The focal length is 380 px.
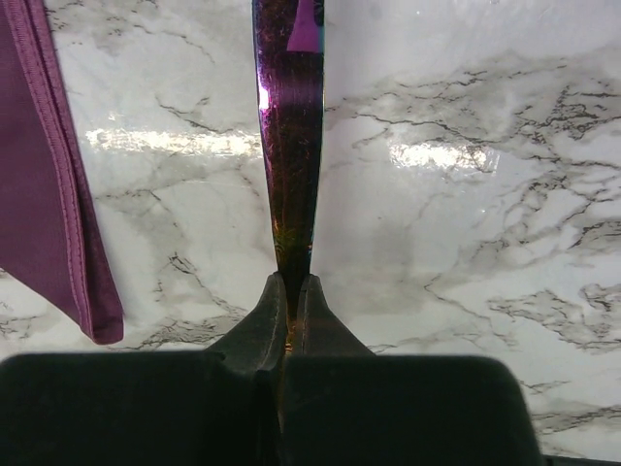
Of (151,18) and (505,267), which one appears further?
(505,267)

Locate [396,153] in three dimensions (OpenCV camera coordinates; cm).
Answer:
(3.2, -3.2, 14.9)

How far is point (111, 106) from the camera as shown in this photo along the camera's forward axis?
147mm

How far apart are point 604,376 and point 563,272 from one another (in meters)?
0.077

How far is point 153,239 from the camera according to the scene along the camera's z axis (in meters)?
0.176

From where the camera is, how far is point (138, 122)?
0.149 metres

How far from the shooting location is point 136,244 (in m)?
0.178

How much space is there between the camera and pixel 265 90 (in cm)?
10.5

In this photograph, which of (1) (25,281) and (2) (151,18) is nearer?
(2) (151,18)

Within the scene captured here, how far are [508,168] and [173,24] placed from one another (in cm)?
13.5

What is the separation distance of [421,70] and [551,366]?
0.167 m

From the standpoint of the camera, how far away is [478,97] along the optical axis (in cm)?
13.6

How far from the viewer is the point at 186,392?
0.109 feet

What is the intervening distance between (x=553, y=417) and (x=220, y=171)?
0.229 meters

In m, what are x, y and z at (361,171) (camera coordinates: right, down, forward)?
(0.019, -0.025, 0.153)

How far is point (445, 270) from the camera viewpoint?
0.173m

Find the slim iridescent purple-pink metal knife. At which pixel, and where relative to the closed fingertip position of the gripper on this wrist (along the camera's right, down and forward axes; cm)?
[291, 146], offset (0.0, -4.6, -3.5)
